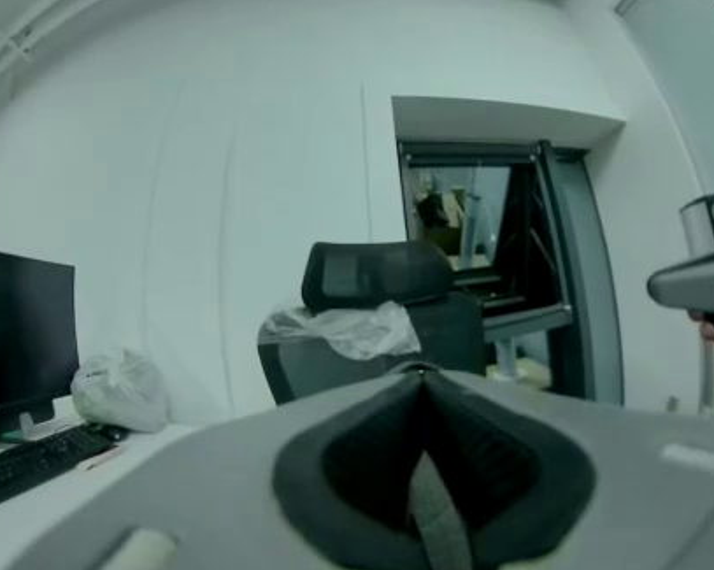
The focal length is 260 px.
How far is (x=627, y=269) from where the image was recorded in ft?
3.405

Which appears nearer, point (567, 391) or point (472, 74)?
point (472, 74)

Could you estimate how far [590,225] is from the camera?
1.188 meters

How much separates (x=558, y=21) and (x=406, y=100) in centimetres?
144.0

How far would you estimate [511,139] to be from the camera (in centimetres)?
110.8

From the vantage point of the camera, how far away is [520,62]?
0.860 meters

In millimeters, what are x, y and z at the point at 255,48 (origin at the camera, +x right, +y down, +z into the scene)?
(-540, -1079, 950)

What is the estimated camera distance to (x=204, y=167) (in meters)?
0.918

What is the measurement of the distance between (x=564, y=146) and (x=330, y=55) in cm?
138.5

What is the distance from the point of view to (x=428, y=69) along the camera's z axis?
87.9 cm

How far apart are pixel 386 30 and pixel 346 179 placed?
2.790ft

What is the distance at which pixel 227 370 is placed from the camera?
0.864 meters

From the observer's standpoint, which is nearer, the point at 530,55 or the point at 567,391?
the point at 530,55

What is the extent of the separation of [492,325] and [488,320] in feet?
0.097

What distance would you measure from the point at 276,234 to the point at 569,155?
67.25 inches

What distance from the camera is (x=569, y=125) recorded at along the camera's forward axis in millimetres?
929

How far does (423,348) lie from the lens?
2.060ft

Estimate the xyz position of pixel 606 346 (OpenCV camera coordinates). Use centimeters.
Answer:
(144.4, 43.2, 115.6)

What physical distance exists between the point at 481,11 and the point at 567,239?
1.409 metres

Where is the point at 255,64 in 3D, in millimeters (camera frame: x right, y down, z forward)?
(-508, -961, 940)
